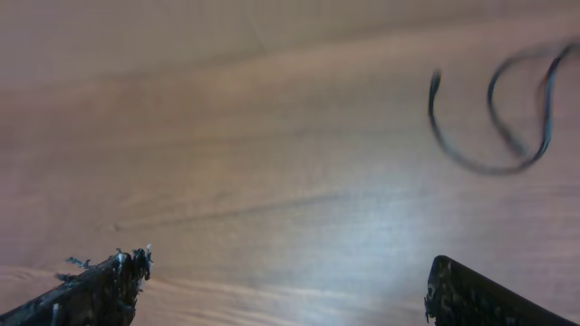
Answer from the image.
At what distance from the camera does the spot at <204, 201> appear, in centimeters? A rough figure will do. 44 cm
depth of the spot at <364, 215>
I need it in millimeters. 362 mm
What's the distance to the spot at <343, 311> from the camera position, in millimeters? 330 mm
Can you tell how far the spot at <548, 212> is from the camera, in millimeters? 309 mm
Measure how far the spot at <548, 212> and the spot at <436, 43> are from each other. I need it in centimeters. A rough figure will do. 26 cm
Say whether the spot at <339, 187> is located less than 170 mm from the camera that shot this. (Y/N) N
